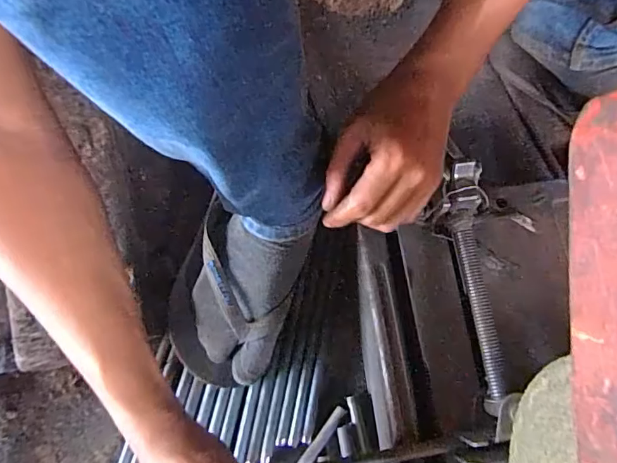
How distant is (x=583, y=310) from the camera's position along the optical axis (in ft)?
0.388

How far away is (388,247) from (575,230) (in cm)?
32.3

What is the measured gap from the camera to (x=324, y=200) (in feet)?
1.143

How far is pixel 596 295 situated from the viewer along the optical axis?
0.114 m

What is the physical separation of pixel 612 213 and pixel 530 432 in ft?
0.472

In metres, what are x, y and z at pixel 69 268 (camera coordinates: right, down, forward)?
(-0.156, 0.025, 0.314)

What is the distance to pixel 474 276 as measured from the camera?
0.400m

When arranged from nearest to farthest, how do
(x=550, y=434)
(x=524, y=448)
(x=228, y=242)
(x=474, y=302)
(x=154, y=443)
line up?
(x=550, y=434), (x=524, y=448), (x=154, y=443), (x=474, y=302), (x=228, y=242)

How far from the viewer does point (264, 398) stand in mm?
459

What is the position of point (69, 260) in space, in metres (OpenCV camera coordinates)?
(-0.156, 0.020, 0.316)

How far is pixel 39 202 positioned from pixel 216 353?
211mm

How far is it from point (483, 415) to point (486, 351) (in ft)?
0.195

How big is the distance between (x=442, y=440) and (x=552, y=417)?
0.224 m

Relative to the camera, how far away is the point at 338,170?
34.1 cm

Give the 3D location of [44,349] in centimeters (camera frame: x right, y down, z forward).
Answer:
(-24.2, 11.0, 43.9)

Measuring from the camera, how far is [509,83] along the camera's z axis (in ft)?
1.882

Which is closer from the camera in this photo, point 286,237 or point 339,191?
point 339,191

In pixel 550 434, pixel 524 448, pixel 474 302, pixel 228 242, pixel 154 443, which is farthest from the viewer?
pixel 228 242

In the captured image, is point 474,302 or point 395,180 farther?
point 474,302

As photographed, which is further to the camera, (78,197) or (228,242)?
(228,242)

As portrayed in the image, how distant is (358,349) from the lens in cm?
48.0

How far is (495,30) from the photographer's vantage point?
1.038 ft

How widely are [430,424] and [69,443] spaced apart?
351 millimetres
